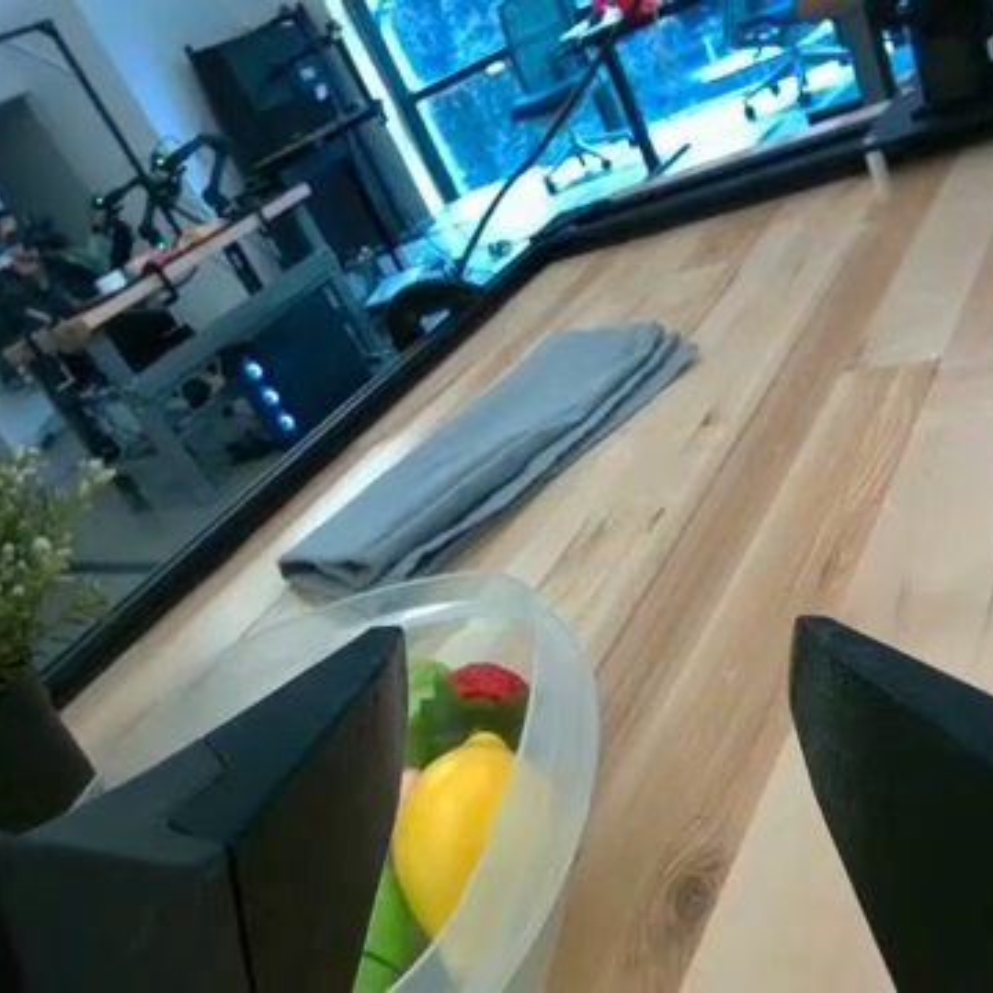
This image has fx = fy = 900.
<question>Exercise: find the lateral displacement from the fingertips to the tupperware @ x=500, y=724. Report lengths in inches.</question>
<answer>0.5 in to the left.</answer>
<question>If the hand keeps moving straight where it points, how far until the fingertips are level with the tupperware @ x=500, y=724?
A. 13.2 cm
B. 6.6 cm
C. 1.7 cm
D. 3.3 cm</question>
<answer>A</answer>
